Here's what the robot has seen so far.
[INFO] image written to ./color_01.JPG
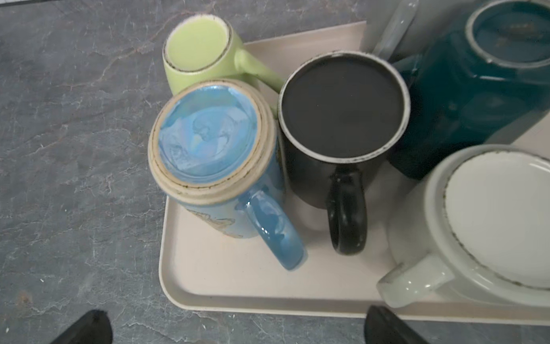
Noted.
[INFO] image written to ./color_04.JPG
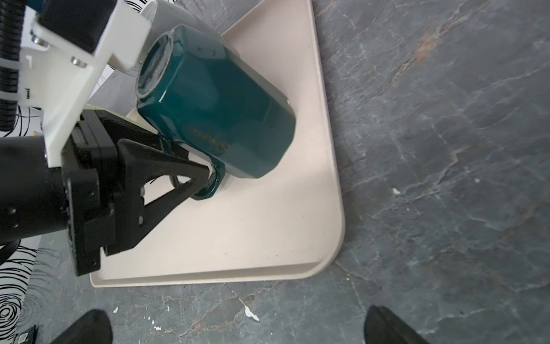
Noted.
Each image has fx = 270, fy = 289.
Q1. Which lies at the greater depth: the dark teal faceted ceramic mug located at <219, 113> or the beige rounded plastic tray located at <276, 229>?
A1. the beige rounded plastic tray

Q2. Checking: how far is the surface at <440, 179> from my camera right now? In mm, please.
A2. 165 mm

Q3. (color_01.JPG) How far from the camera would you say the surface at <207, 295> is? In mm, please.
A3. 234 mm

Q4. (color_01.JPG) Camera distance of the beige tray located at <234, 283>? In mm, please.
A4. 236 mm

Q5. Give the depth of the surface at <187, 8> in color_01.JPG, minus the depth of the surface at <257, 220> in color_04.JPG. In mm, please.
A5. 145 mm

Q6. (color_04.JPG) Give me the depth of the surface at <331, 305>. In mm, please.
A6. 176 mm

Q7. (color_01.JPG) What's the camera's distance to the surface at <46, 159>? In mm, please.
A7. 307 mm

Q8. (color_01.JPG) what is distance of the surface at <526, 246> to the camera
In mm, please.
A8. 154 mm

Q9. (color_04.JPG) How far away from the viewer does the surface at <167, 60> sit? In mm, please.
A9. 163 mm

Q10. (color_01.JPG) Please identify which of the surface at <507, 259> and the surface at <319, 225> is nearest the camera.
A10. the surface at <507, 259>

